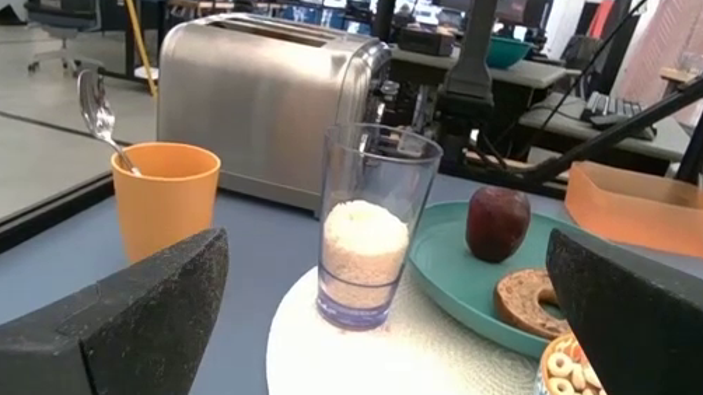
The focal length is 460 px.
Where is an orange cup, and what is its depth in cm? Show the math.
Location: (164, 198)
Edges: (116, 205), (216, 193)
Apparent size = √((216 - 116)² + (205 - 193)²) = 101 px
Physical size ≈ 7.5 cm
Depth = focal length × physical size / apparent size = 460 × 7.5 / 101 = 34.2 cm
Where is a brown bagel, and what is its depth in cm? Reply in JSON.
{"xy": [525, 289], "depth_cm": 41.3}
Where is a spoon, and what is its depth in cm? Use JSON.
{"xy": [98, 115], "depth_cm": 33.9}
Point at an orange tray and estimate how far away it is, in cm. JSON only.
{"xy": [649, 212], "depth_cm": 60.1}
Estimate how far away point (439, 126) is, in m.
0.755
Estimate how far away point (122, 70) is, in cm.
434.6
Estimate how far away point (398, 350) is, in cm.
35.4
